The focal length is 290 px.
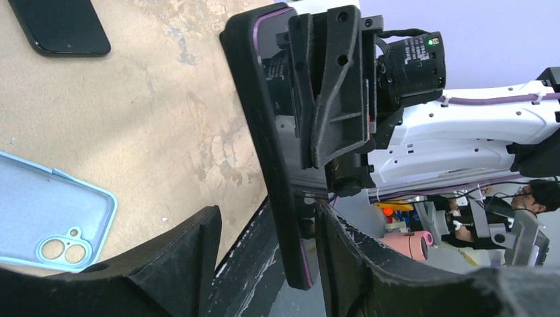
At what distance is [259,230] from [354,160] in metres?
0.188

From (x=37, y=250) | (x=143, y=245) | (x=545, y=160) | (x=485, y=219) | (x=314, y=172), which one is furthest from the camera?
(x=485, y=219)

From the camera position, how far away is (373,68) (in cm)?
22.4

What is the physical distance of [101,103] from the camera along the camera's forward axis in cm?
30.3

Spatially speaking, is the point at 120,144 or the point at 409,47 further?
the point at 120,144

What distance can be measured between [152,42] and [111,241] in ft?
0.810

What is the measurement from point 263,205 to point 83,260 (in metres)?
0.266

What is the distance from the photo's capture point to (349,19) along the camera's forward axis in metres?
0.198

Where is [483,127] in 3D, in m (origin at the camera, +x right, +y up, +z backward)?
(0.237, 0.036, -0.330)

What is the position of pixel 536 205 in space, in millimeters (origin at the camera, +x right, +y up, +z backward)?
(1621, -296, -1781)

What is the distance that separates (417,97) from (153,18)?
341mm

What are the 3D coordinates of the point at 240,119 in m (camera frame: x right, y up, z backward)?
(-0.065, 0.064, -0.478)

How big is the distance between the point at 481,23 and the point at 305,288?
0.644 metres

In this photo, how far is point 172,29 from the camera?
403 millimetres

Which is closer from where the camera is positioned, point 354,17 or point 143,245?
point 143,245

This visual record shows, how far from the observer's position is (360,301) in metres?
0.070

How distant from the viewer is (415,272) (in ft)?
0.198

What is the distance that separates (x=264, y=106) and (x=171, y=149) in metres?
0.277

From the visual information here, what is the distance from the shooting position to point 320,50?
0.209 metres

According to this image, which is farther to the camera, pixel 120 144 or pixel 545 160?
pixel 545 160

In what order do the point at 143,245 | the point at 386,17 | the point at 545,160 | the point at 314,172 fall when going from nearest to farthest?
the point at 143,245
the point at 314,172
the point at 545,160
the point at 386,17

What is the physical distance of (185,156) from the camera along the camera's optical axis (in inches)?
14.71

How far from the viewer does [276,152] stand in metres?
0.125
